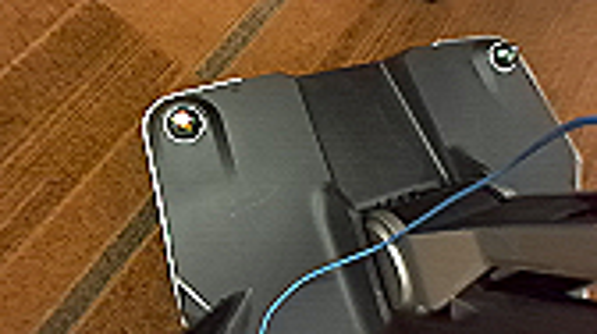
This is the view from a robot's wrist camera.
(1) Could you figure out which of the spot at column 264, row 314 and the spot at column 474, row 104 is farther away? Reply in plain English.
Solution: It's the spot at column 474, row 104.
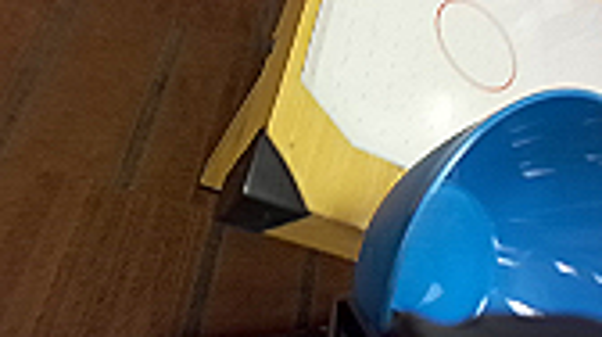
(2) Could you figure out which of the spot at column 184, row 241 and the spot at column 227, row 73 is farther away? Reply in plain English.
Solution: It's the spot at column 227, row 73.
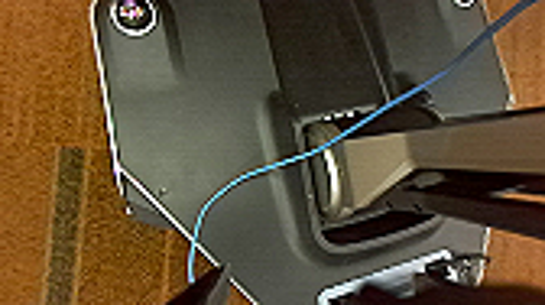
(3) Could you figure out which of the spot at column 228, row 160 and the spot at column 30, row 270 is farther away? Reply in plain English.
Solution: It's the spot at column 30, row 270.
